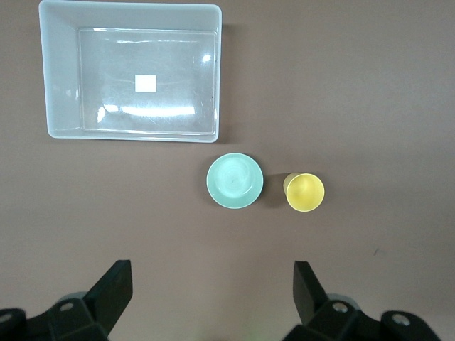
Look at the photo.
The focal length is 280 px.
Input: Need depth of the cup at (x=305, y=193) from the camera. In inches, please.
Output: About 22.8 inches
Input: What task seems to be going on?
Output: Robotic tabletop object handling
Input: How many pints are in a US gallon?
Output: Eight pints
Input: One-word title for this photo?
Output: Tabletop
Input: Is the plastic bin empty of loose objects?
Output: Yes, it looks empty.
